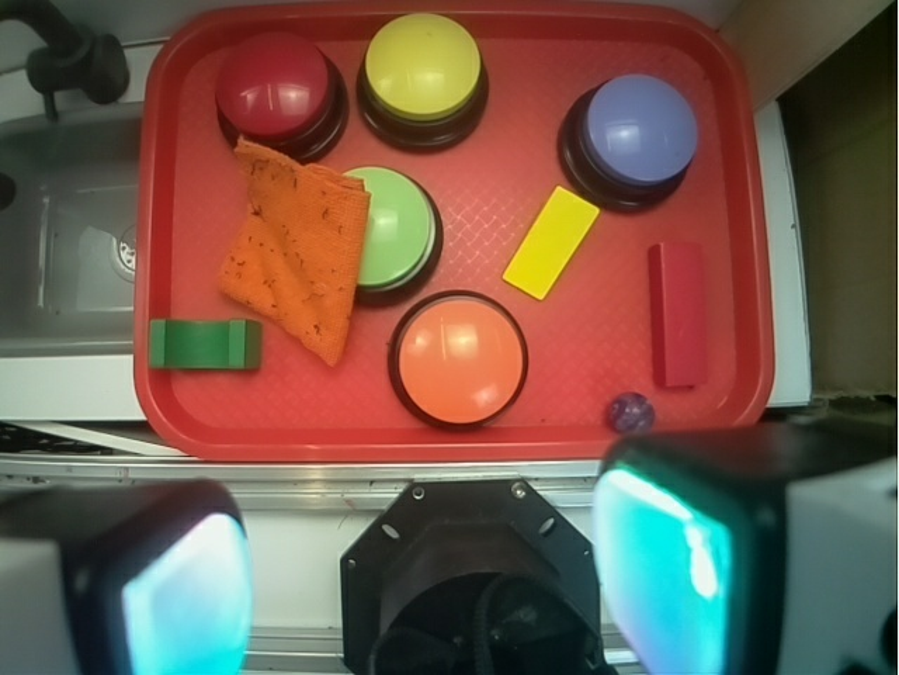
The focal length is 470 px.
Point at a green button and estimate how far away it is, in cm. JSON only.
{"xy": [396, 228], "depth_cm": 27.0}
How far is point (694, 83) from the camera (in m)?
0.312
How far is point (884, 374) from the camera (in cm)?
25.8
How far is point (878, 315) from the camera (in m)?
0.265
